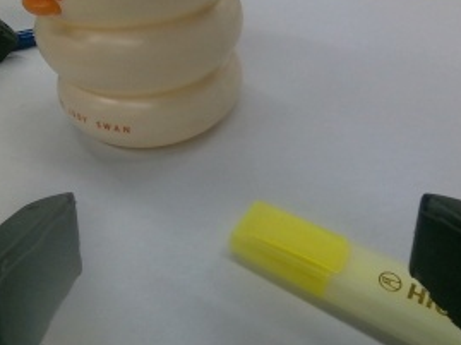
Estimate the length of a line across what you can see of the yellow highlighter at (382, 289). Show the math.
True size: about 2.6 cm
Opposite edges: (361, 329), (397, 263)
Size in the image = sqrt((397 - 361)^2 + (329 - 263)^2) = 75 px
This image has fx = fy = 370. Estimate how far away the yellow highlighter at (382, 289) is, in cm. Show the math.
Depth = focal length * true size / size in the image = 370 * 2.6 / 75 = 12.8 cm
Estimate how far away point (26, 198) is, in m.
0.178
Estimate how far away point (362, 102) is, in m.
0.216
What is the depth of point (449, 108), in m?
0.208
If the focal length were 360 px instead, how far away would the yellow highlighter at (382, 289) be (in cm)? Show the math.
Depth = focal length * true size / size in the image = 360 * 2.6 / 75 = 12.5 cm
